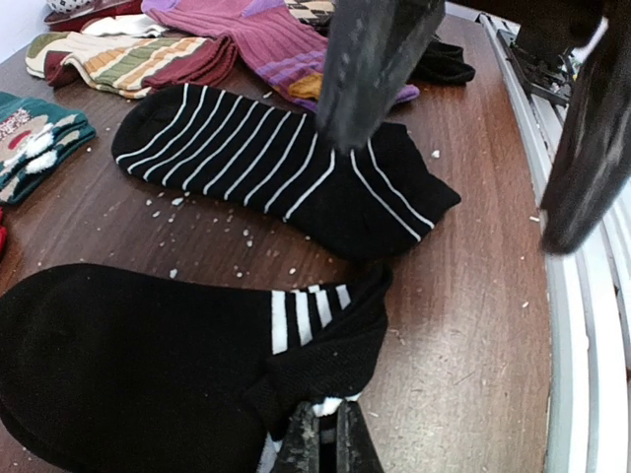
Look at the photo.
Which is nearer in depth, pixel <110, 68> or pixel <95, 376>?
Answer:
pixel <95, 376>
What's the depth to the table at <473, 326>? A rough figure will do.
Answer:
123 millimetres
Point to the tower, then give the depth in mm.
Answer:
not visible
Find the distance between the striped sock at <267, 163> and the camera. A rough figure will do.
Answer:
158 millimetres
